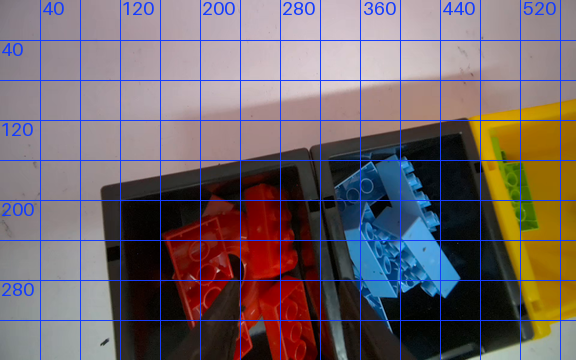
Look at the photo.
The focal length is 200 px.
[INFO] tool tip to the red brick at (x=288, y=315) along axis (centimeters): 3.1
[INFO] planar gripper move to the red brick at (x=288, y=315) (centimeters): right 0.1, down 6.7
